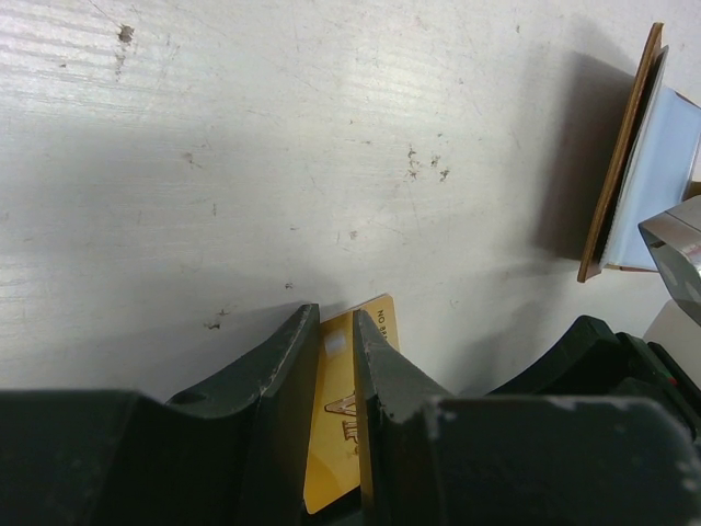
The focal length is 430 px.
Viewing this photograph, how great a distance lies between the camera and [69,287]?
111mm

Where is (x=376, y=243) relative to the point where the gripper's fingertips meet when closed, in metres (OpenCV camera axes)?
(0.015, -0.026, 0.011)

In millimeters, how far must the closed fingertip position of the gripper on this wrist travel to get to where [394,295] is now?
33

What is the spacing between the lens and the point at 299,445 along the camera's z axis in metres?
0.11

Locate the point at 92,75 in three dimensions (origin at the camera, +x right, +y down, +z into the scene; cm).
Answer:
(-6.1, -4.6, 10.2)

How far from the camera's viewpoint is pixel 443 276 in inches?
7.24

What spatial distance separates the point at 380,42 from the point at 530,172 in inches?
3.82

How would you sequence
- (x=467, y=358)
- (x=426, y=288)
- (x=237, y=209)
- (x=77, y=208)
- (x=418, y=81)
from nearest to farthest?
(x=77, y=208) → (x=237, y=209) → (x=418, y=81) → (x=426, y=288) → (x=467, y=358)

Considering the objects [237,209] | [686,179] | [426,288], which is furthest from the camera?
[686,179]

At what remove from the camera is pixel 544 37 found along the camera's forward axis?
0.18 meters

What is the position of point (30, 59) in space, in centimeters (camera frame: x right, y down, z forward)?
(-7.1, -4.6, 9.5)

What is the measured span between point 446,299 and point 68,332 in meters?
0.14

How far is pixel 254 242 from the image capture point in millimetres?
135

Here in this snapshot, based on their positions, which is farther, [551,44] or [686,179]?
[686,179]

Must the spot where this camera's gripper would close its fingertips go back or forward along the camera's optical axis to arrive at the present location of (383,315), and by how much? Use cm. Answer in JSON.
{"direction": "forward", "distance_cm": 2.2}

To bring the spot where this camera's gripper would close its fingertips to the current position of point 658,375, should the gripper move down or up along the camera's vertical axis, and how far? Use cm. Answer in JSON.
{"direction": "down", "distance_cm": 2.0}

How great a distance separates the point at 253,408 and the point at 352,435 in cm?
12.5

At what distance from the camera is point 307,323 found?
0.409 ft

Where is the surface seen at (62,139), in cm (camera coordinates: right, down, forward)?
(-6.8, -3.1, 10.2)

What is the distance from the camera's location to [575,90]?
198 mm

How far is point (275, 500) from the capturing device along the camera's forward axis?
0.08 meters

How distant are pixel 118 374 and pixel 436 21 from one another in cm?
15.3

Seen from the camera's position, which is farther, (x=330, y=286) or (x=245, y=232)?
(x=330, y=286)

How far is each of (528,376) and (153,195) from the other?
0.17 m

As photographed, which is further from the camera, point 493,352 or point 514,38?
point 493,352

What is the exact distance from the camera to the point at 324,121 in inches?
5.37

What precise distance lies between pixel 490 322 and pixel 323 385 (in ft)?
0.30
